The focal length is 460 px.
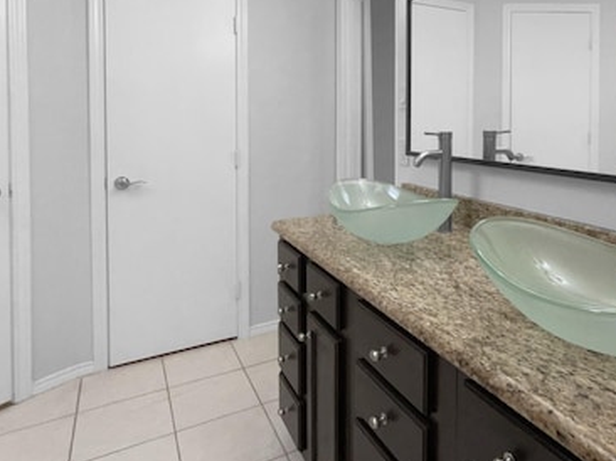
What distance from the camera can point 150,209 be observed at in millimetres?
2677

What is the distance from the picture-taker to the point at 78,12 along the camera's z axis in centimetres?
239

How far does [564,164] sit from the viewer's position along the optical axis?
123 cm

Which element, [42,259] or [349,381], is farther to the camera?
[42,259]

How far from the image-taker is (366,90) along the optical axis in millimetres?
2862

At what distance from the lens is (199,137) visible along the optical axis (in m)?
2.67

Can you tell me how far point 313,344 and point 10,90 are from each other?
1.77m

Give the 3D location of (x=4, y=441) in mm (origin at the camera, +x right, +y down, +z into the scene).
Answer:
(-1166, 817, 2238)

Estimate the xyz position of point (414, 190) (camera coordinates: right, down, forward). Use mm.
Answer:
(484, -180, 1987)

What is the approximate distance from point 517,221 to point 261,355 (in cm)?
197

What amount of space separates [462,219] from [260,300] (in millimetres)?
1647

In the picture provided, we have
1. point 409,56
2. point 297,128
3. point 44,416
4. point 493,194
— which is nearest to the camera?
point 493,194

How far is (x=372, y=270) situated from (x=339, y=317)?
7.9 inches

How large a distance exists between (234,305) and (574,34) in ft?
7.71

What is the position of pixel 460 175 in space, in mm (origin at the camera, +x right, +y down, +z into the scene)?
(608, -218, 1728)

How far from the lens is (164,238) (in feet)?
8.96

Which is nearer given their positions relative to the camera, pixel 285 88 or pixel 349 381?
pixel 349 381

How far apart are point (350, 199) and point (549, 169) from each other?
2.68ft

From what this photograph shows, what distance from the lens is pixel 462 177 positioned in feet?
5.64

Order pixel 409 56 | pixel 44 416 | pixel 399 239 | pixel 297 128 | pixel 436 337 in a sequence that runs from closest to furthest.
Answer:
1. pixel 436 337
2. pixel 399 239
3. pixel 409 56
4. pixel 44 416
5. pixel 297 128

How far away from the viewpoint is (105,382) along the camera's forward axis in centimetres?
264

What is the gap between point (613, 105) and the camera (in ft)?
3.46
